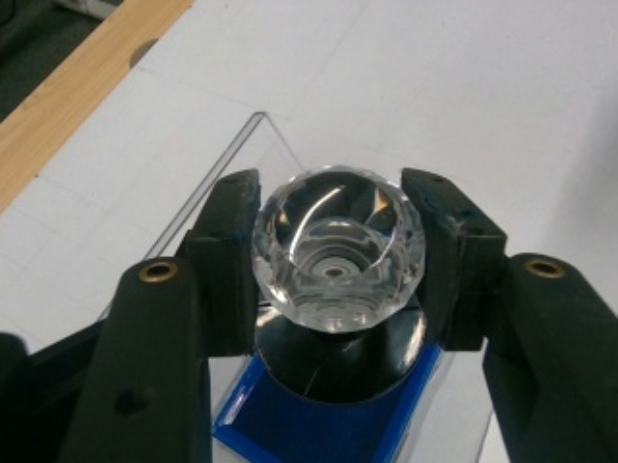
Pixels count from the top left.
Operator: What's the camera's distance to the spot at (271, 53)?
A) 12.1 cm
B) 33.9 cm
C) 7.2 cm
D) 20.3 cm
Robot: B
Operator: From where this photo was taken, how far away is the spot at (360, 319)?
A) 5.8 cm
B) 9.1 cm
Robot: B
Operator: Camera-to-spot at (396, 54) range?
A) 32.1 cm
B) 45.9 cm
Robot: A
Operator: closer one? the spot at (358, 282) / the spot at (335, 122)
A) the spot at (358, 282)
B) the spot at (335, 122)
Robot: A
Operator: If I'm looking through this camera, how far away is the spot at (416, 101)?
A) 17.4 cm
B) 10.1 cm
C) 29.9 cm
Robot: C
